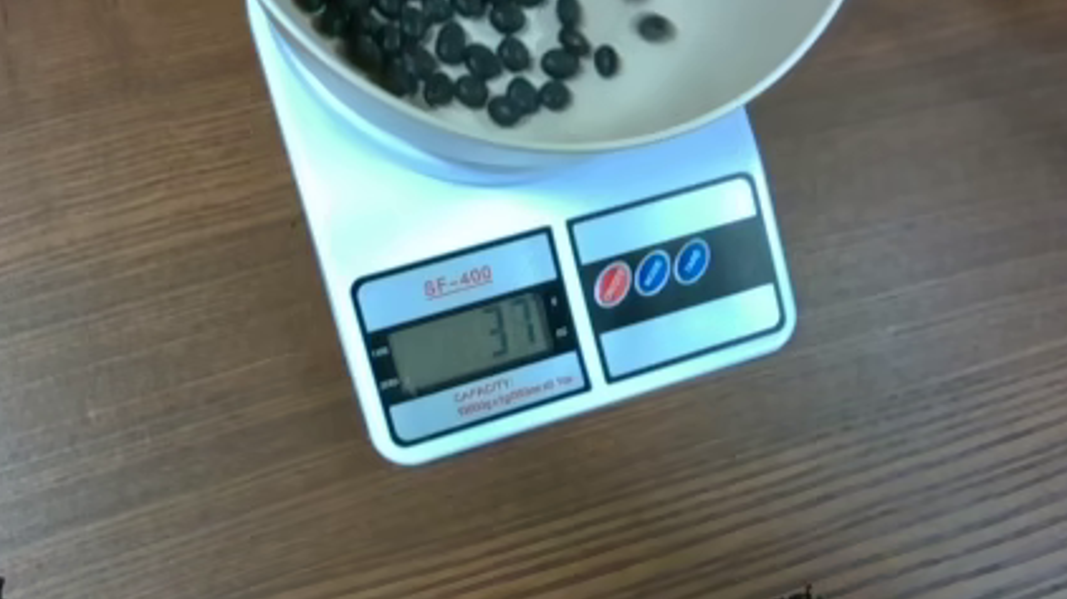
Q1. Given a maximum jaw aperture of 0.01 m, is the display too wide to be grasped between the jaws?
A1. Yes.

Q2. Using the wrist camera's axes, express the position of the scale @ [549, 291] relative to the display @ [481, 337] as left/right, up/down and forward/back distances. (Unit: metres) Use signs: + is right and up and forward.
A2. (0.02, 0.01, 0.00)

